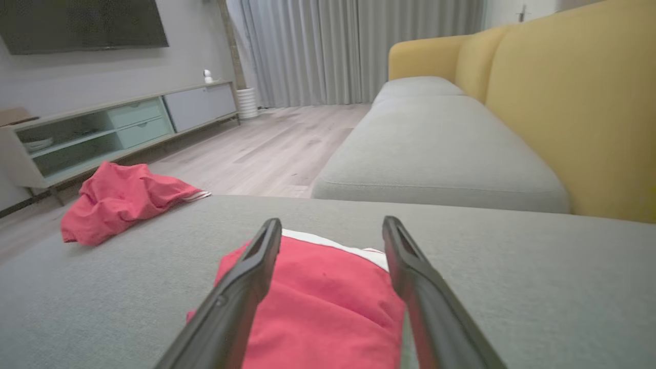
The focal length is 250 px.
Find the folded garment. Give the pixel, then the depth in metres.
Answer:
[318, 307], 0.202 metres

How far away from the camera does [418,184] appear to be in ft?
1.799

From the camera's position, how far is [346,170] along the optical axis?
0.630 metres

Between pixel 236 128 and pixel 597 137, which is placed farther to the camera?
pixel 236 128

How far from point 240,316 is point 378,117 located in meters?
1.041

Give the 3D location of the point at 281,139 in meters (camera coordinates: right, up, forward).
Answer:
(-0.428, 0.601, 2.309)

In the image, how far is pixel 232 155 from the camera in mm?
2039

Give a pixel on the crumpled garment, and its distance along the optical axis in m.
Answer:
[123, 200], 0.452 m

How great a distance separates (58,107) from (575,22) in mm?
2825

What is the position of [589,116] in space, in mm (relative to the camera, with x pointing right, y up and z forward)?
(539, 184, 497)

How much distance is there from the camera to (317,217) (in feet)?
1.289

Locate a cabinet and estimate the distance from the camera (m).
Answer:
(103, 128), 1.795 m

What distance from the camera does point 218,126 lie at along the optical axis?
3.145 metres

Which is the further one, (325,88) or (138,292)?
(325,88)

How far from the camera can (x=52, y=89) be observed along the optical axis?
167.4cm

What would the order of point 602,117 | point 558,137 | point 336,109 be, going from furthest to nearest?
1. point 336,109
2. point 558,137
3. point 602,117

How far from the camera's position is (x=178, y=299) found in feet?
0.892

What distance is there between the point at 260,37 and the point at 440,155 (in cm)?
392.2

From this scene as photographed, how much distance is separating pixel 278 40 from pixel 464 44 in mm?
2538

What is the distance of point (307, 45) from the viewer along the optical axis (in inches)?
134.92
